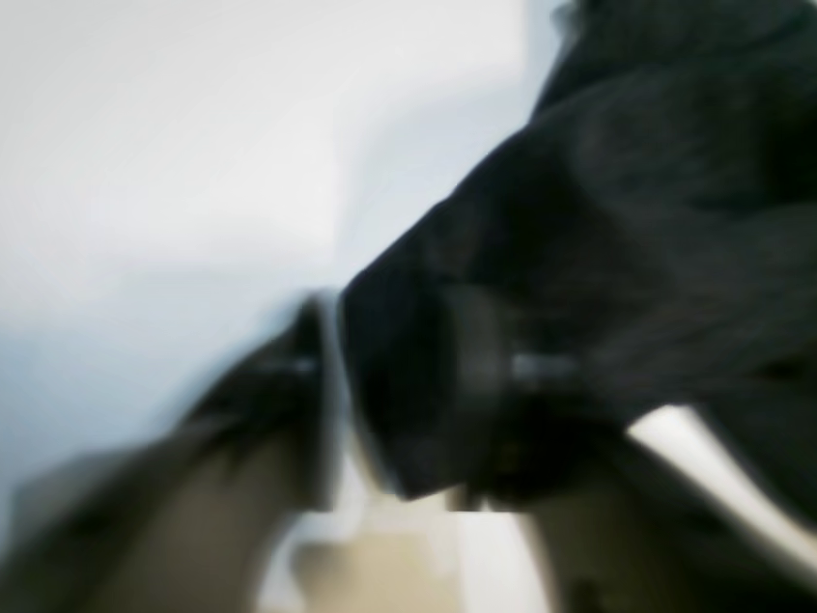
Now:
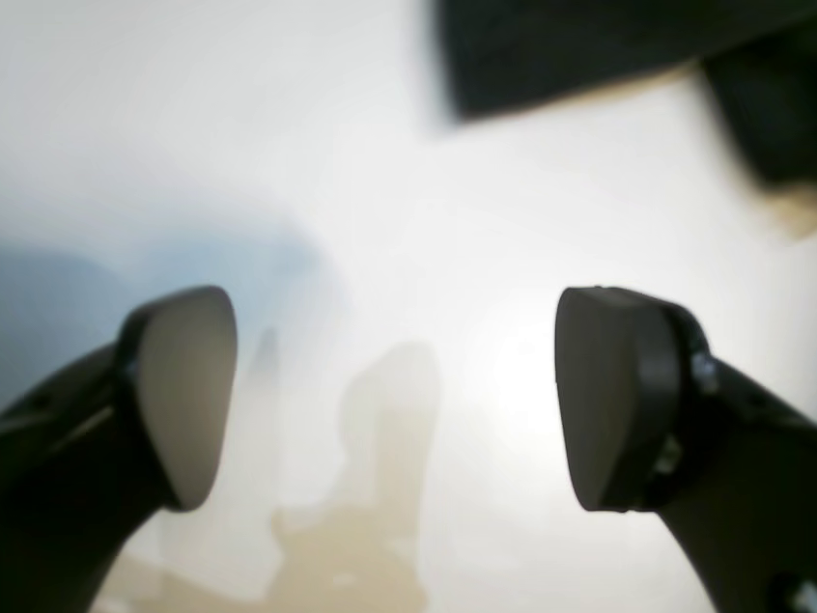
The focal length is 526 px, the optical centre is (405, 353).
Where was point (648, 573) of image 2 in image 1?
out of view
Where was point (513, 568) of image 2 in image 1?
out of view
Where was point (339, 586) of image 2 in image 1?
out of view
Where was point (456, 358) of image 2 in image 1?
out of view
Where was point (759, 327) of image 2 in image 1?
out of view
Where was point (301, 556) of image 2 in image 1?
out of view
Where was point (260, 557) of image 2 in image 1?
out of view
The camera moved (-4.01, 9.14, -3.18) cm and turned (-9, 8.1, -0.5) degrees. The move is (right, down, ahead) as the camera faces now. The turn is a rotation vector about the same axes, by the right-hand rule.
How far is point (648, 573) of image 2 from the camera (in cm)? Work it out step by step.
In image 1: out of view, so can't triangulate
Estimated depth ≈ 18.4 cm
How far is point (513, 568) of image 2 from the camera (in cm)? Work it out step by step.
In image 1: out of view, so can't triangulate
Estimated depth ≈ 17.1 cm
